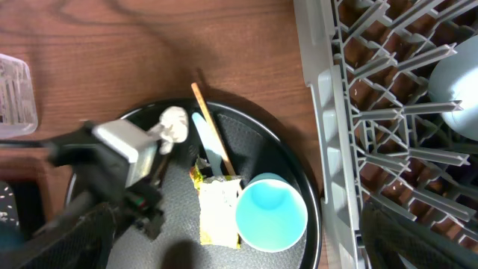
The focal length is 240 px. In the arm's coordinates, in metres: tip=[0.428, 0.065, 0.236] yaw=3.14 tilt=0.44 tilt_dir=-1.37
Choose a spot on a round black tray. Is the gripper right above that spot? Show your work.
Round black tray: at (259, 154)
Going straight down, the gripper lands at: (254, 159)
Offset right in the image ≈ 0.008 m
Offset up in the image ≈ 0.007 m
Image right, in the arm's axes = (cos(yaw), sin(yaw)) = (cos(3.14), sin(3.14)) = (-1.000, 0.002)
Image up, in the arm's axes = (-sin(yaw), cos(yaw)) = (-0.002, -1.000)
Move = offset right × image right + offset up × image up = 0.008 × (-1.000, 0.002) + 0.007 × (-0.002, -1.000) = (-0.008, -0.007) m
Target = tip + move = (0.428, 0.065) + (-0.008, -0.007) = (0.420, 0.058) m
Distance to move = √((-0.008)² + (-0.007)²) = 0.011 m
Lined up (within 0.02 m)? 0.011 < 0.02, so yes
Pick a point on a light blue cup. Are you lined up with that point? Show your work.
Light blue cup: at (271, 209)
Going straight down, the gripper lands at: (254, 159)
Offset right in the image ≈ 0.024 m
Offset up in the image ≈ -0.065 m
Image right, in the arm's axes = (cos(yaw), sin(yaw)) = (cos(3.14), sin(3.14)) = (-1.000, 0.002)
Image up, in the arm's axes = (-sin(yaw), cos(yaw)) = (-0.002, -1.000)
Move = offset right × image right + offset up × image up = 0.024 × (-1.000, 0.002) + (-0.065) × (-0.002, -1.000) = (-0.024, 0.065) m
Target = tip + move = (0.428, 0.065) + (-0.024, 0.065) = (0.404, 0.130) m
Distance to move = √((-0.024)² + 0.065²) = 0.069 m
Lined up (within 0.02 m)? 0.069 ≥ 0.02, so no
